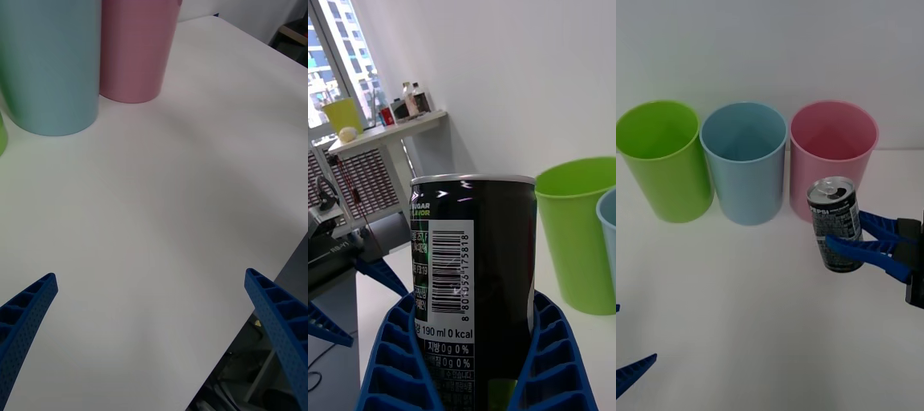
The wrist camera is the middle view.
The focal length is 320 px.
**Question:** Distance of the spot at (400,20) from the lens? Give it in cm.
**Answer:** 174.3 centimetres

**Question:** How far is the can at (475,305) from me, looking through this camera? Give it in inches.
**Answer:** 4.0 inches

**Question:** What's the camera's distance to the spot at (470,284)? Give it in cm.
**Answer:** 10.2 centimetres

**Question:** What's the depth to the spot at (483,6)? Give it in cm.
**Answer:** 91.0 centimetres

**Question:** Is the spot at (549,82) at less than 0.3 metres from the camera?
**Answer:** no

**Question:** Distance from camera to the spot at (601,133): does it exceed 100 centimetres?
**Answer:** no

